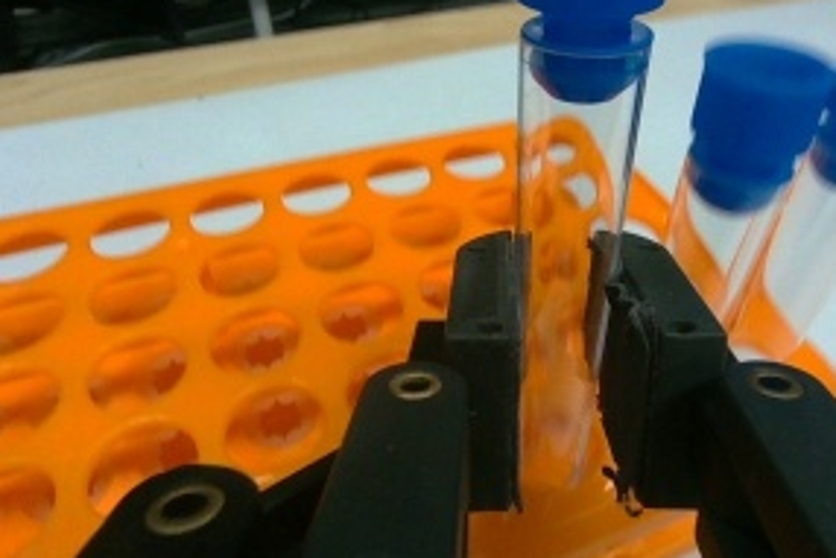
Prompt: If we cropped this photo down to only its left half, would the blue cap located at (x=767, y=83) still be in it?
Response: No

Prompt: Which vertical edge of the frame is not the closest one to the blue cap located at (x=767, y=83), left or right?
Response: Left

